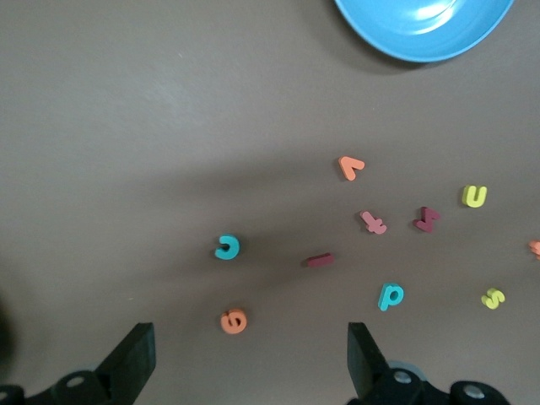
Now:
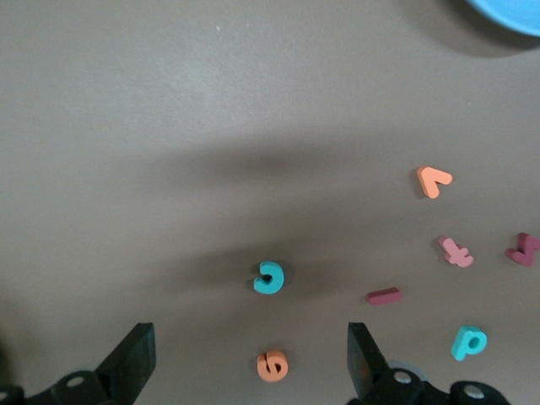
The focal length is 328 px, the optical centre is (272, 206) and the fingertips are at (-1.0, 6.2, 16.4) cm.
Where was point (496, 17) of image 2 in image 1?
[381, 48]
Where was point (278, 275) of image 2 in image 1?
[234, 244]
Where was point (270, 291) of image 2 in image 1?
[228, 257]
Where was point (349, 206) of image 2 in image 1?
[288, 189]
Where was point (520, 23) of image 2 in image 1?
[398, 52]
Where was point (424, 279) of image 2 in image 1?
[351, 245]
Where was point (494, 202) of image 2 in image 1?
[398, 182]
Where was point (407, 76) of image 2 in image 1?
[324, 88]
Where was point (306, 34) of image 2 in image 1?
[247, 58]
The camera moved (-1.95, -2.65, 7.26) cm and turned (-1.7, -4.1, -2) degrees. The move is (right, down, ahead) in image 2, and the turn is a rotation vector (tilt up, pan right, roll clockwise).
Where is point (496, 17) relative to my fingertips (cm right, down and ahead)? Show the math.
Match in image 1: (381, 48)
Lens distortion: small
Corrected for the turn = (381, 48) rotated by (1.7, 4.1, 2) degrees = (416, 36)
Shift in x = 416 - 496 = -80 px
Pixels from centre = 416 - 272 = 144 px
Depth = (focal length * move right - pixels from centre * move ahead) / shift = (328 * (-1.95) - 144 * 7.26) / (-80) = (-639.6 - 1045.44) / (-80) = -1685.04 / (-80) = 21.1 cm
Right of the camera ≈ 14.5 cm
Down from the camera ≈ -12.3 cm
Offset = (right, down, depth) - fingertips = (14.5, -12.3, 21.1) - (-1.0, 6.2, 16.4) = (15.5, -18.5, 4.7) cm
Between the fingers? no
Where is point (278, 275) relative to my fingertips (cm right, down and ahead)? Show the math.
Match in image 1: (234, 244)
Lens distortion: small
Corrected for the turn = (234, 244) rotated by (1.7, 4.1, 2) degrees = (257, 233)
Shift in y = 233 - 275 = -42 px
Pixels from centre = 233 - 206 = 27 px
Depth = (focal length * move down - pixels from centre * move ahead) / shift = (328 * (-2.65) - 27 * 7.26) / (-42) = (-869.2 - 196.02) / (-42) = -1065.22 / (-42) = 25.4 cm
Right of the camera = (x - centre x) * depth / focal length = (278 - 272) * 25.4 / 328 = 0.5 cm
Down from the camera = (y - centre y) * depth / focal length = (275 - 206) * 25.4 / 328 = 5.3 cm
Offset = (right, down, depth) - fingertips = (0.5, 5.3, 25.4) - (-1.0, 6.2, 16.4) = (1.5, -0.9, 9.0) cm
Between the fingers? no
